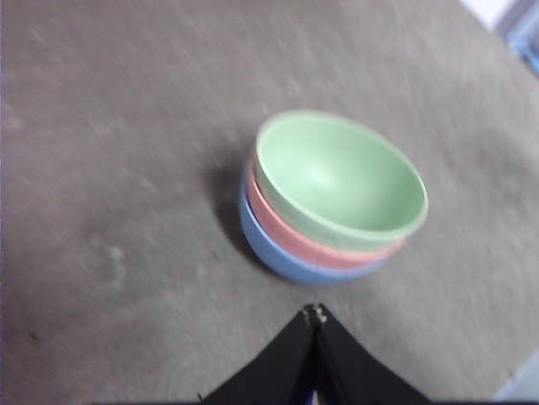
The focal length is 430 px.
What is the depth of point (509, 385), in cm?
45.3
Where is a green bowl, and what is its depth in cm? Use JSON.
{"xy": [331, 177], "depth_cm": 45.0}
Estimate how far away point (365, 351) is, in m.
0.100
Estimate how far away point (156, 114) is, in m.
0.467
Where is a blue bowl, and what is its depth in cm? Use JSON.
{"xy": [280, 261], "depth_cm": 34.4}
